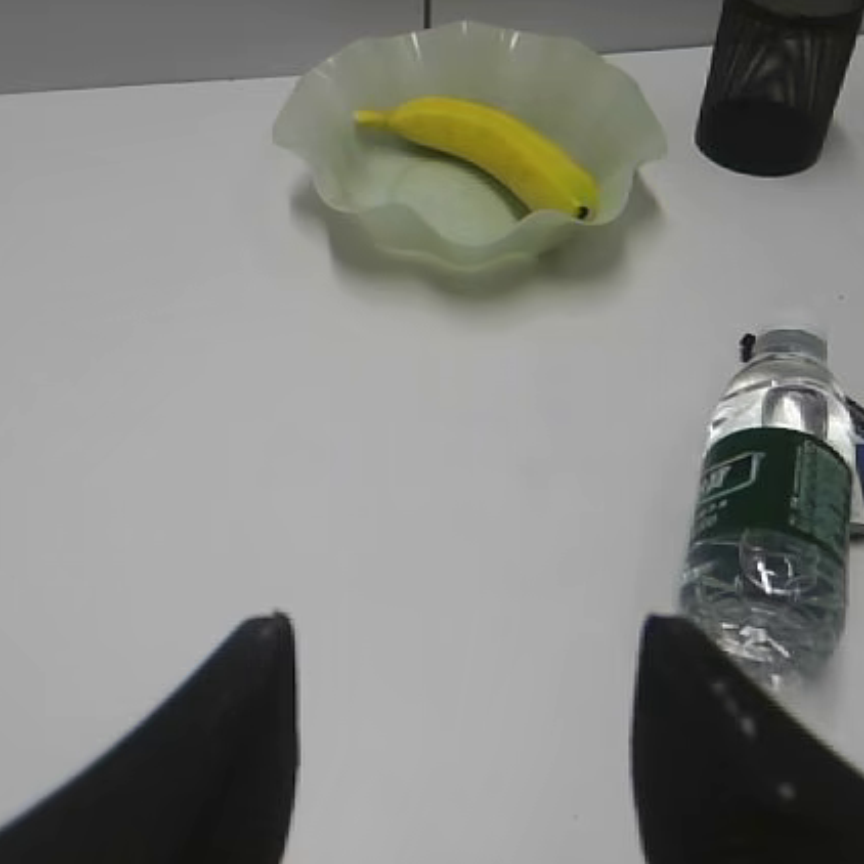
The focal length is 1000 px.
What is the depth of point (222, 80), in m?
0.69
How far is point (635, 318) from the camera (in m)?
0.53
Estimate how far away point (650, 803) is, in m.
0.11
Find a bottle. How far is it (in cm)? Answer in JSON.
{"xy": [770, 531], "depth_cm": 36.9}
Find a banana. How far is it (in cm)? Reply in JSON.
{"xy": [484, 136], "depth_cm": 58.6}
